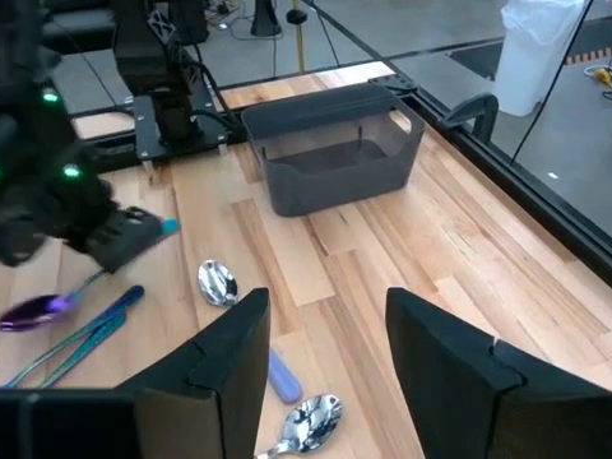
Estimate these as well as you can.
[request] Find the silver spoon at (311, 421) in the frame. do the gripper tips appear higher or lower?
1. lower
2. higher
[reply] 2.
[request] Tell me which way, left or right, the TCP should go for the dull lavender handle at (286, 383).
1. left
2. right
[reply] 1.
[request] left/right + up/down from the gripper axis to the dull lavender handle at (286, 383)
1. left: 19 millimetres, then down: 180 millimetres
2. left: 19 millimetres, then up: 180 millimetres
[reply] 1.
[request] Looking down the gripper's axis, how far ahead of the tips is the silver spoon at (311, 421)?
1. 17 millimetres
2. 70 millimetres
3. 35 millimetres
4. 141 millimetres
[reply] 4.
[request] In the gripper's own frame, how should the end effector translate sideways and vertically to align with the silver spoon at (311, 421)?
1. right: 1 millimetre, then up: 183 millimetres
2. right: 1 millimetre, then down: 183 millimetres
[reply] 2.
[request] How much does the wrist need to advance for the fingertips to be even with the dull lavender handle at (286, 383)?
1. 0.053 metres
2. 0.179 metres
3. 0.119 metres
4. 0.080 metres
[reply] 2.
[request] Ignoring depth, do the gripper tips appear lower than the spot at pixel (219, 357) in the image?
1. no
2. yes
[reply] 1.
